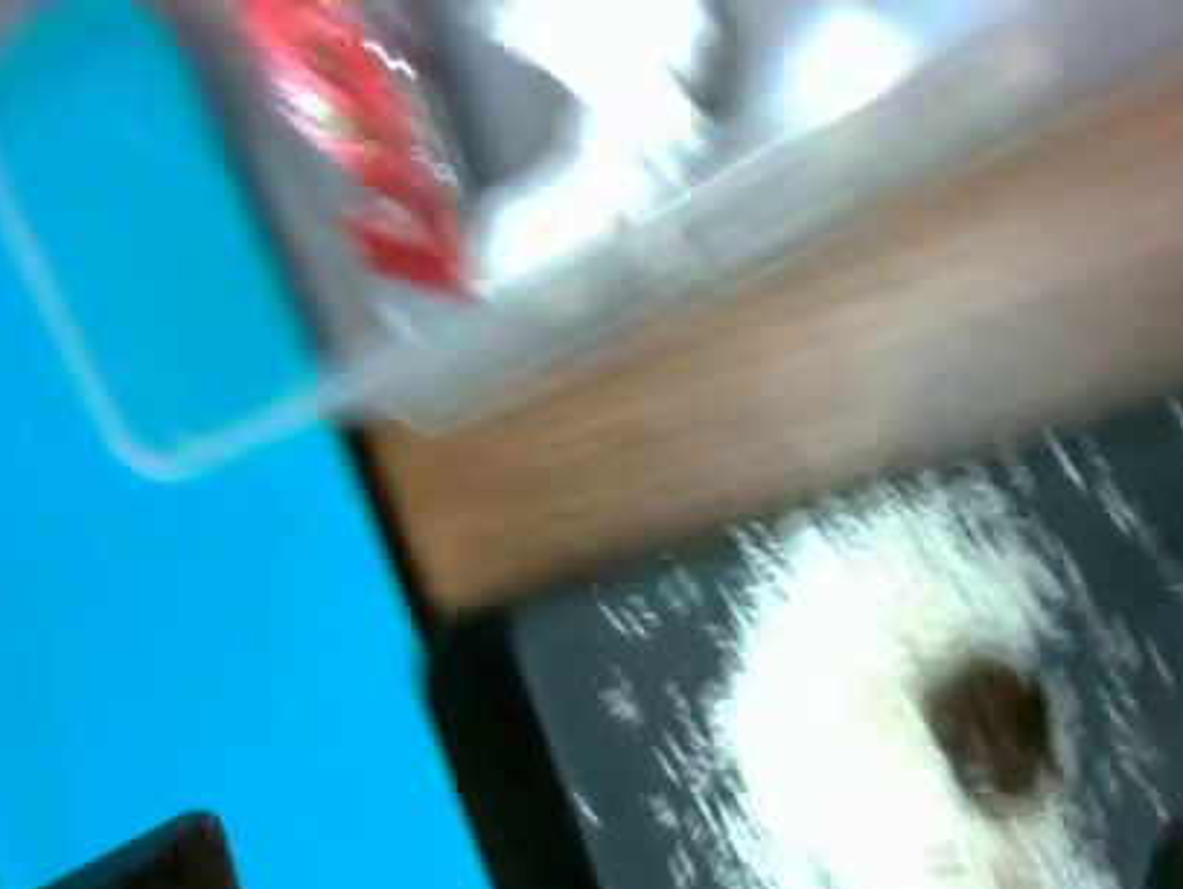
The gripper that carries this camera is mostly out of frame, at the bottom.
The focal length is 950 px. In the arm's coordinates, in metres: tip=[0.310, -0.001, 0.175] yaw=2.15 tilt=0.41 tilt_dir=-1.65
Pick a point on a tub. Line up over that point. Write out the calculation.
Tub: pixel (636, 205)
Spot straight below the gripper: (898, 538)
Error right in the picture ≈ -0.068 m
Error up in the picture ≈ 0.088 m
Picture right, in the arm's axes = (cos(yaw), sin(yaw)) = (cos(2.15), sin(2.15)) = (-0.547, 0.837)
Picture up, in the arm's axes = (-sin(yaw), cos(yaw)) = (-0.837, -0.547)
Move = error right × picture right + error up × picture up = -0.068 × (-0.547, 0.837) + 0.088 × (-0.837, -0.547) = (-0.036, -0.105) m
New position = tip + move = (0.310, -0.001) + (-0.036, -0.105) = (0.274, -0.106) m
Distance to move = √((-0.036)² + (-0.105)²) = 0.111 m
Lined up before moving (within 0.02 m)? 0.111 ≥ 0.02, so no
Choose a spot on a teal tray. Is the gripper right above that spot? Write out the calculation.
Teal tray: pixel (24, 526)
Spot straight below the gripper: (898, 538)
Error right in the picture ≈ -0.355 m
Error up in the picture ≈ -0.021 m
Picture right, in the arm's axes = (cos(yaw), sin(yaw)) = (cos(2.15), sin(2.15)) = (-0.547, 0.837)
Picture up, in the arm's axes = (-sin(yaw), cos(yaw)) = (-0.837, -0.547)
Move = error right × picture right + error up × picture up = -0.355 × (-0.547, 0.837) + (-0.021) × (-0.837, -0.547) = (0.212, -0.286) m
New position = tip + move = (0.310, -0.001) + (0.212, -0.286) = (0.522, -0.287) m
Distance to move = √(0.212² + (-0.286)²) = 0.356 m
Lined up (within 0.02 m)? 0.356 ≥ 0.02, so no
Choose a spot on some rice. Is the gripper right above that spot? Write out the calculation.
Rice: pixel (925, 733)
Spot straight below the gripper: (898, 538)
Error right in the picture ≈ 0.010 m
Error up in the picture ≈ -0.054 m
Picture right, in the arm's axes = (cos(yaw), sin(yaw)) = (cos(2.15), sin(2.15)) = (-0.547, 0.837)
Picture up, in the arm's axes = (-sin(yaw), cos(yaw)) = (-0.837, -0.547)
Move = error right × picture right + error up × picture up = 0.010 × (-0.547, 0.837) + (-0.054) × (-0.837, -0.547) = (0.040, 0.038) m
New position = tip + move = (0.310, -0.001) + (0.040, 0.038) = (0.350, 0.037) m
Distance to move = √(0.040² + 0.038²) = 0.055 m
Lined up (within 0.02 m)? 0.055 ≥ 0.02, so no
